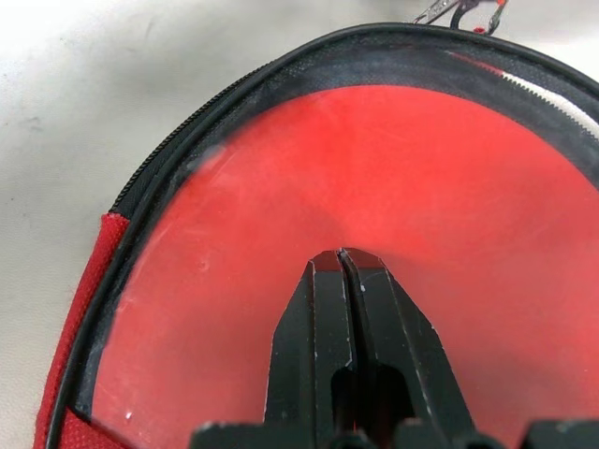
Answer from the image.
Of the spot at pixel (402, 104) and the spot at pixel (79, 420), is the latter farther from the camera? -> No.
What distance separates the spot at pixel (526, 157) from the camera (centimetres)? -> Roughly 12.0 centimetres from the viewpoint.
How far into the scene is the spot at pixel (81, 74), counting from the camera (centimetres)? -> The camera is 12.5 centimetres from the spot at pixel (81, 74).
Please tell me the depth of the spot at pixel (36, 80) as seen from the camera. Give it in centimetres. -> Roughly 12.3 centimetres.
